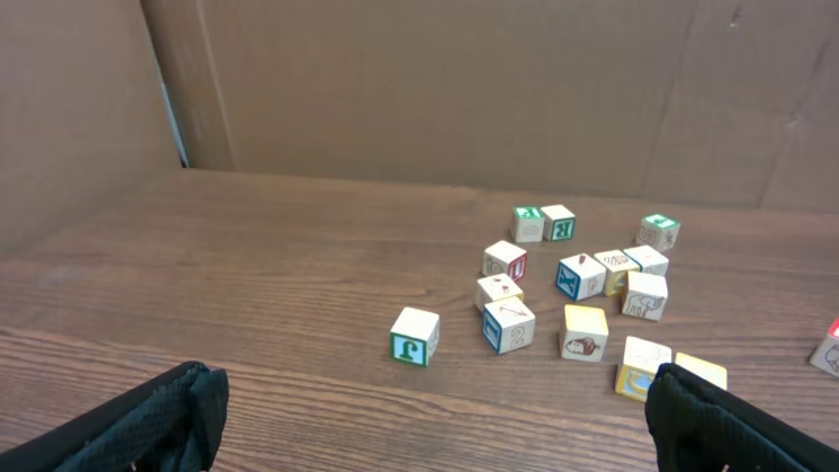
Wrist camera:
Can you see whether the pale wooden cube at pixel [584, 332] or the green-faced cube at pixel [560, 220] is farther from the camera?
Answer: The green-faced cube.
Compute the norm of the vector from the green-faced cube at pixel [560, 220] to the pale wooden cube at pixel [584, 332].
Answer: 18.6cm.
The pale wooden cube at pixel [584, 332] less wide than 1.4cm?
Answer: No.
